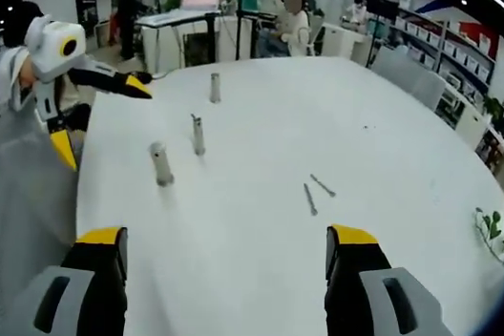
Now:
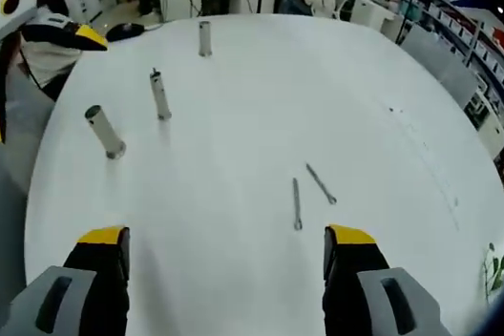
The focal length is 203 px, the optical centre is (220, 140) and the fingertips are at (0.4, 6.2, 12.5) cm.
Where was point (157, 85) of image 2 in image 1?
[198, 128]
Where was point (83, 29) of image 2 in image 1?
[131, 79]
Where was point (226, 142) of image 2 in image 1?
[252, 166]
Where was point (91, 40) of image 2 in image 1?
[139, 89]
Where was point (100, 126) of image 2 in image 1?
[162, 158]
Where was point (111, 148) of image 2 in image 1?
[164, 177]
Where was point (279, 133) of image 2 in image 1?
[287, 156]
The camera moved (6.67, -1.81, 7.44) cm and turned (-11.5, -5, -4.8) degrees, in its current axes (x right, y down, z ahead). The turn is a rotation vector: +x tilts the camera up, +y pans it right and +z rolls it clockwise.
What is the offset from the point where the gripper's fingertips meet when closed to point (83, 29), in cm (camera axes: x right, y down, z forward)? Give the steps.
Match in image 1: (131, 79)
Lens distortion: too large to triangulate
Estimated depth ≈ 17.4 cm
Right of the camera ≈ -16.5 cm
Down from the camera ≈ -13.3 cm
From the fingertips = (right, down, depth) − fingertips = (-16.5, -13.3, 17.4) − (0.4, 6.2, 12.5) = (-16.9, -19.5, 4.9) cm
Between the fingers? no
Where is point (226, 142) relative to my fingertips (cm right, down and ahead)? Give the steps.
Match in image 1: (252, 166)
Lens distortion: small
With the camera's turn undone = (252, 166) rotated by (11.5, 5, 4.8) degrees = (270, 129)
Disparity in x = 270 − 226 = 44 px
Pixels from centre = 270 − 220 = 50 px
Depth = (focal length × move right − pixels from centre × move ahead) / disparity = (203 × 6.67 − 50 × 7.44) / 44 = (1354.01 − 372) / 44 = 982.01 / 44 = 22.3 cm
Right of the camera = (x − centre x) × depth / focal length = (226 − 220) × 22.3 / 203 = 0.7 cm
Down from the camera = (y − centre y) × depth / focal length = (142 − 140) × 22.3 / 203 = 0.2 cm
From the fingertips = (right, down, depth) − fingertips = (0.7, 0.2, 22.3) − (0.4, 6.2, 12.5) = (0.3, -6.0, 9.8) cm
Between the fingers? no
